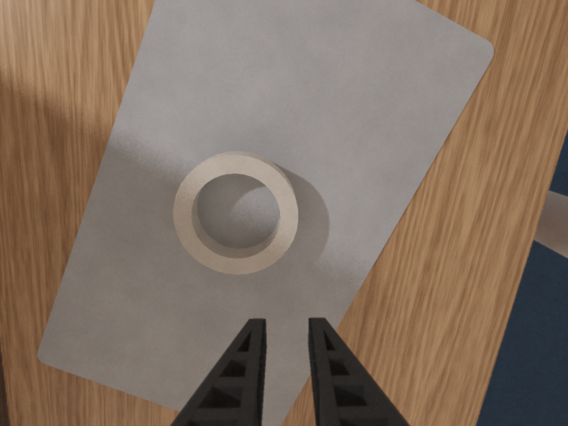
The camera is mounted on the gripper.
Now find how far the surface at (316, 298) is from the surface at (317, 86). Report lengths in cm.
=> 19.9 cm
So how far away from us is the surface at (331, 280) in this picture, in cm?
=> 37.0 cm
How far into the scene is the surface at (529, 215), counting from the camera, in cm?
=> 35.6 cm
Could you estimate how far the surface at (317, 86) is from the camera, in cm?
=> 31.9 cm
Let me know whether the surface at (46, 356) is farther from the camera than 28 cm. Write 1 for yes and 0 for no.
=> 1
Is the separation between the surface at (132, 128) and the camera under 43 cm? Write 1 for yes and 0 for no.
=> 1
